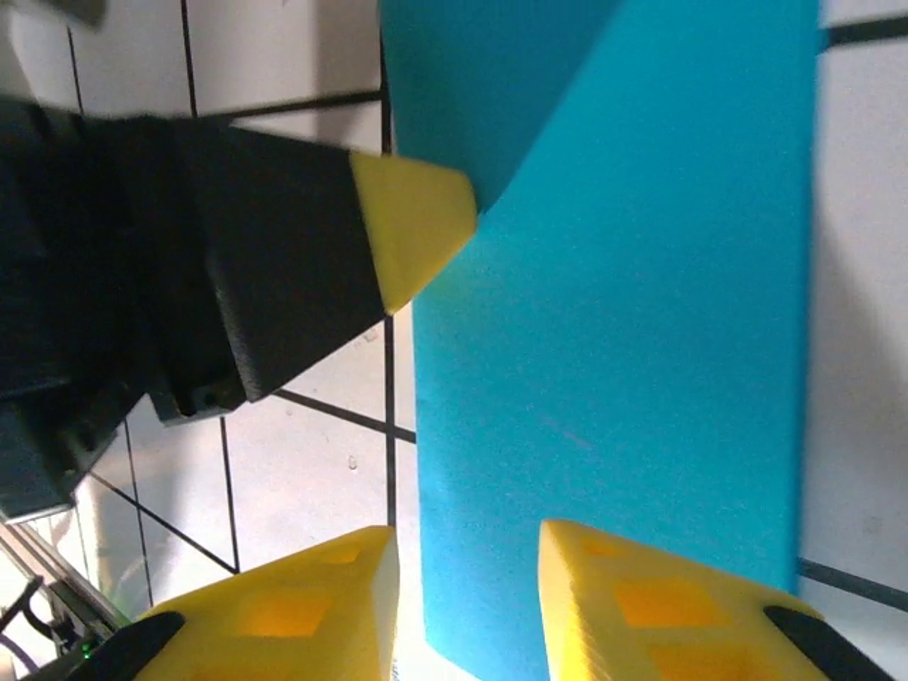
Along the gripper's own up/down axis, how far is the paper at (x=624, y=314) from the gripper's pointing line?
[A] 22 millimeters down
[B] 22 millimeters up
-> [B]
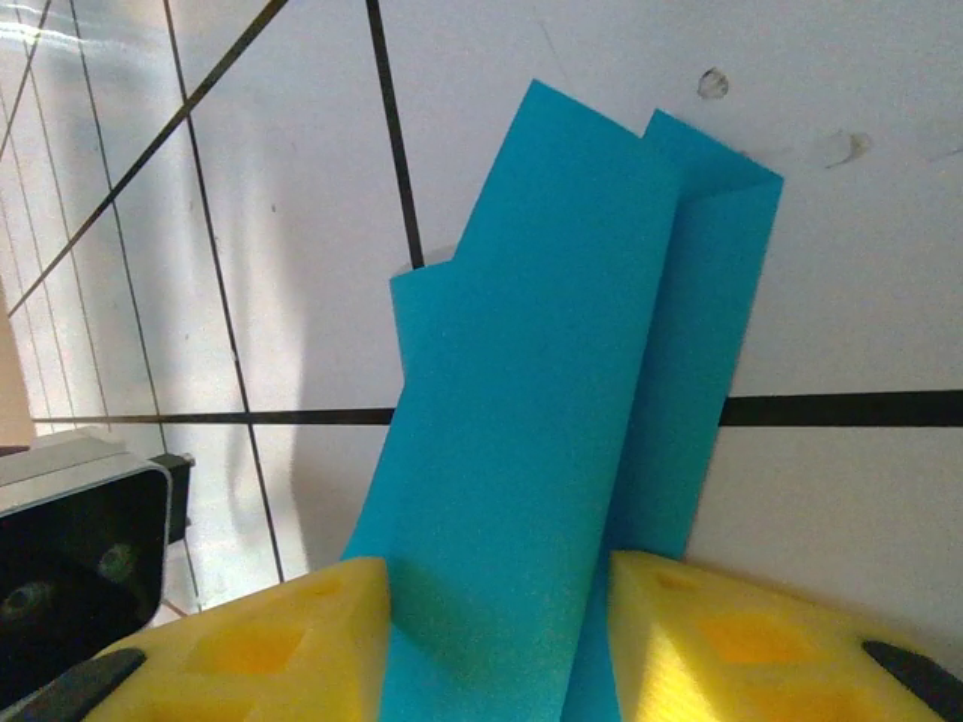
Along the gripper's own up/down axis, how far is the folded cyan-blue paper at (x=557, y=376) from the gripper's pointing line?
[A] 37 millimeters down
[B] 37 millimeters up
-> [B]
